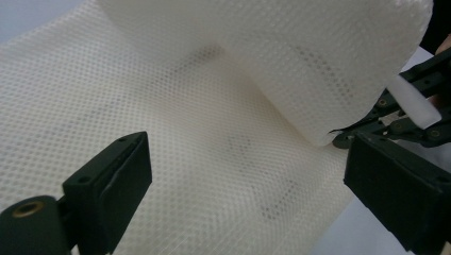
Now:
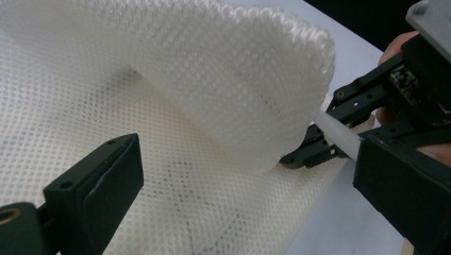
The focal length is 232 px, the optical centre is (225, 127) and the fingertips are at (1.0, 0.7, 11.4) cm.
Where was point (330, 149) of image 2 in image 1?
[383, 130]
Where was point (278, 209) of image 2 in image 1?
[328, 183]
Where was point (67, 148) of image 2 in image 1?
[146, 116]
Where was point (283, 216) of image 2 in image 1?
[333, 189]
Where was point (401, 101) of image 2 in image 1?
out of view
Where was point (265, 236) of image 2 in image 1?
[318, 203]
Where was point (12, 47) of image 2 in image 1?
[110, 28]
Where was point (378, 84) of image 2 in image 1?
[435, 71]
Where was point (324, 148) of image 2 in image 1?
[380, 127]
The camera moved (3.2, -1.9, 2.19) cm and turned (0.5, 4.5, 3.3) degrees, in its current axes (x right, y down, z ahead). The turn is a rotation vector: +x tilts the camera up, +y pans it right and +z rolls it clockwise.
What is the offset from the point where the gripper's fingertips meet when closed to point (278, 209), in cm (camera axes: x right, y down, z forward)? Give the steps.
In image 1: (328, 183)
Lens distortion: small
Without the rotation = (328, 183) rotated by (-0.5, -4.5, -3.3) degrees = (310, 178)
Parallax in x = 310 - 278 = 32 px
Pixels from centre = 310 - 225 = 85 px
Depth = (focal length * move right - pixels from centre * move ahead) / parallax = (232 * 3.2 - 85 * 2.19) / 32 = (742.4 - 186.15) / 32 = 556.25 / 32 = 17.4 cm
Right of the camera = (x - centre x) * depth / focal length = (278 - 225) * 17.4 / 232 = 4.0 cm
Down from the camera = (y - centre y) * depth / focal length = (209 - 127) * 17.4 / 232 = 6.1 cm
Offset = (right, down, depth) - fingertips = (4.0, 6.1, 17.4) - (1.0, 0.7, 11.4) = (3.0, 5.4, 6.0) cm
Would closing now pinch that exact spot? no
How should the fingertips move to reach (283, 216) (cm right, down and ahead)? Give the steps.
In image 1: (333, 189)
Lens distortion: small
Without the rotation = (333, 189) rotated by (-0.5, -4.5, -3.3) degrees = (315, 183)
Parallax in y = 183 - 216 = -33 px
Pixels from centre = 183 - 127 = 56 px
Depth = (focal length * move down - pixels from centre * move ahead) / parallax = (232 * (-1.9) - 56 * 2.19) / (-33) = (-440.8 - 122.64) / (-33) = -563.44 / (-33) = 17.1 cm
Right of the camera = (x - centre x) * depth / focal length = (283 - 225) * 17.1 / 232 = 4.3 cm
Down from the camera = (y - centre y) * depth / focal length = (216 - 127) * 17.1 / 232 = 6.6 cm
Offset = (right, down, depth) - fingertips = (4.3, 6.6, 17.1) - (1.0, 0.7, 11.4) = (3.3, 5.9, 5.7) cm
Would closing now pinch that exact spot? no
